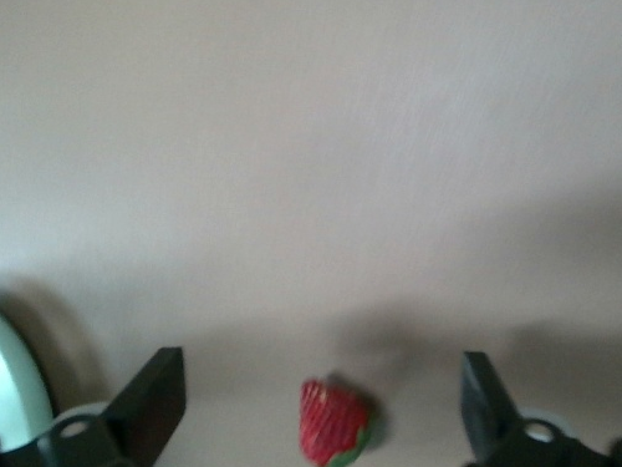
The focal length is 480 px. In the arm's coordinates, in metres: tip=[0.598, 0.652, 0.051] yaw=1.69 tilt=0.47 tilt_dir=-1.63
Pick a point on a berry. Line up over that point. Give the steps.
Berry: at (332, 424)
Where the gripper would land: (385, 318)
Error right in the image ≈ -0.015 m
Error up in the image ≈ -0.040 m
Image right, in the arm's axes = (cos(yaw), sin(yaw)) = (cos(1.69), sin(1.69)) = (-0.119, 0.993)
Image up, in the arm's axes = (-sin(yaw), cos(yaw)) = (-0.993, -0.119)
Move = error right × image right + error up × image up = -0.015 × (-0.119, 0.993) + (-0.040) × (-0.993, -0.119) = (0.042, -0.010) m
Goal = tip + move = (0.598, 0.652) + (0.042, -0.010) = (0.640, 0.642) m
Length of the move = √(0.042² + (-0.010)²) = 0.043 m
Lined up to begin with (within 0.02 m)? 0.043 ≥ 0.02, so no
